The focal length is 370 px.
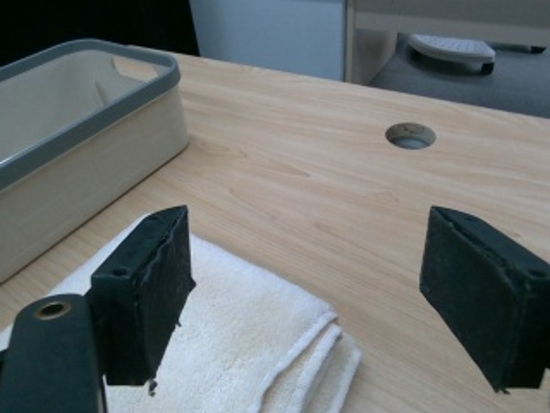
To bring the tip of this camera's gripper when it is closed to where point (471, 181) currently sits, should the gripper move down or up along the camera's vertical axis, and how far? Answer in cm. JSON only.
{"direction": "up", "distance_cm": 2.8}

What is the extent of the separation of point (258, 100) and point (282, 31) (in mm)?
1151

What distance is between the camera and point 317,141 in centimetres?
38.8

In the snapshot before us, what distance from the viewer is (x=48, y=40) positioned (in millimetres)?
1090

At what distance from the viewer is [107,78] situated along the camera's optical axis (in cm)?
44.8

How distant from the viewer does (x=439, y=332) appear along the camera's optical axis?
0.744 ft

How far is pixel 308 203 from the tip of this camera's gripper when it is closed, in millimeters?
210

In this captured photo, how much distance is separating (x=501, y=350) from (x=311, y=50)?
1.553m

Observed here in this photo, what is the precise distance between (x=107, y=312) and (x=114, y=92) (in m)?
0.451

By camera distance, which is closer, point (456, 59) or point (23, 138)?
point (23, 138)

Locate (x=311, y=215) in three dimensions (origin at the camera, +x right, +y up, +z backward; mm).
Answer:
(31, -8, -311)

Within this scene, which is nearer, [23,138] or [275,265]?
[275,265]

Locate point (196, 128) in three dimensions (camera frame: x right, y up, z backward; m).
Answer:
(-0.091, 0.091, -0.434)

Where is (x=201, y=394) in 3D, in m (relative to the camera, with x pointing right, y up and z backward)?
(-0.034, -0.088, -0.173)

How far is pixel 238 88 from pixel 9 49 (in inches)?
35.07

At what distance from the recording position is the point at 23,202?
0.899ft

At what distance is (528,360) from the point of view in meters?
0.068

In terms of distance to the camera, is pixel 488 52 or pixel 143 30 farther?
pixel 488 52

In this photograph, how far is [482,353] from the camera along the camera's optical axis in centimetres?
7.6

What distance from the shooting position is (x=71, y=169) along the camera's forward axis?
29.6 centimetres

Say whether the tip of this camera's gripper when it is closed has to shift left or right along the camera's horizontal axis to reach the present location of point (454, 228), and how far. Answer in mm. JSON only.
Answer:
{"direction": "right", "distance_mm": 33}

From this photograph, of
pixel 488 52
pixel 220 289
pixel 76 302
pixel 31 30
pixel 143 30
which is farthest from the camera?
pixel 488 52

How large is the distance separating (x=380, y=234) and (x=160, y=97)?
0.748 ft

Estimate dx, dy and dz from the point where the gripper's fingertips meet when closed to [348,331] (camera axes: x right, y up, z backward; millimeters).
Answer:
(37, -72, -121)

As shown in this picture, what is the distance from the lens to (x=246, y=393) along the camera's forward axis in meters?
0.173

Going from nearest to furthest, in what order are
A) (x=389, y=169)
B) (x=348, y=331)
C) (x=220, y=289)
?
(x=220, y=289) < (x=348, y=331) < (x=389, y=169)

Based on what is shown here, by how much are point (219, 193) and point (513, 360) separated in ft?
0.967
